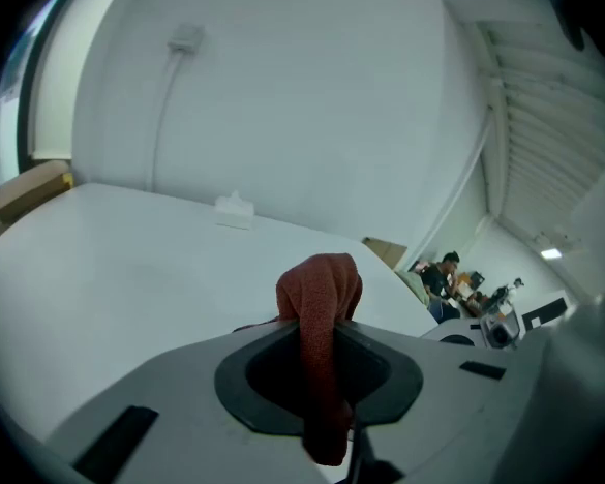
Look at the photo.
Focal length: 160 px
> Is the red-brown cloth near (318, 292) farther from the camera than the spot at pixel (168, 215)? Write 1 for yes and 0 for no.
0
> Along the viewing direction, how far away is the spot at pixel (304, 174) (mm)?
573 mm
> Please compute the straight-line distance between the spot at pixel (393, 249) and the red-brown cloth near (318, 292). Report lengths in mm.
1235 mm
> Is the spot at pixel (393, 249) nearer the camera than the spot at pixel (375, 224), or is it the reverse?
The spot at pixel (375, 224)
> Looking at this photo, what's the depth of the spot at pixel (236, 341) (mm)?
70 mm
> Depth reading at the spot at pixel (182, 191) (mm)?
451 mm
> How much distance separates the camera from the spot at pixel (384, 127) (mm)?
551 mm
> How far is the spot at pixel (304, 174) to the spot at pixel (182, 191) (mm)?
443 mm
